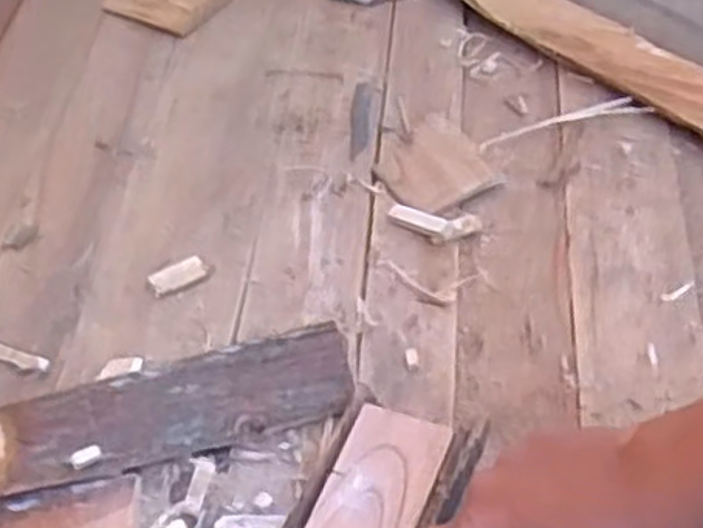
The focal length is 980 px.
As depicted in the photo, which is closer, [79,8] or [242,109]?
[242,109]

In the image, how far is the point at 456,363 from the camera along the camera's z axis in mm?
695

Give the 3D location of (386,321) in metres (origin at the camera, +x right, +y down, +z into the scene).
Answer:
(0.026, 0.043, 0.730)

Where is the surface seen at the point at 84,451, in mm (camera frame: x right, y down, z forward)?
(-171, 121, 654)

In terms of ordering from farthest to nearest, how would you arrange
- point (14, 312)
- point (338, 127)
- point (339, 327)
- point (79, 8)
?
point (79, 8) > point (338, 127) > point (14, 312) > point (339, 327)

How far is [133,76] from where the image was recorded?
1.003m

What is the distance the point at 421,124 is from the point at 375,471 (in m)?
0.385

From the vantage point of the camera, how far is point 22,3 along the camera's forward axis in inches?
44.89

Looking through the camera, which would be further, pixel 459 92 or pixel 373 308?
pixel 459 92

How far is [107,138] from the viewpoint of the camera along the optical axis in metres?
0.934

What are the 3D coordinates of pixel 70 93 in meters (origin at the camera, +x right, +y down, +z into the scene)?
(-0.272, -0.166, 1.003)

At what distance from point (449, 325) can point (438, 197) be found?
4.95 inches

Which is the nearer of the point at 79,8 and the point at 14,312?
the point at 14,312

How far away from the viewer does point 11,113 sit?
0.992m

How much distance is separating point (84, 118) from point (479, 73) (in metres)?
0.376

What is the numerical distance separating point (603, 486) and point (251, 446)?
0.311m

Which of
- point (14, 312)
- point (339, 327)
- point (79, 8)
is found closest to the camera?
point (339, 327)

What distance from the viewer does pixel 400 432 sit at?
587 millimetres

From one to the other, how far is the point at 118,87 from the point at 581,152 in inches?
18.16

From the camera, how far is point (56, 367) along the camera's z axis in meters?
0.757

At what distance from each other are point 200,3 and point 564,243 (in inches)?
18.98

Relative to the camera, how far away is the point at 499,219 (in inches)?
31.02

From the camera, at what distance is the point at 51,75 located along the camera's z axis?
1.029 metres
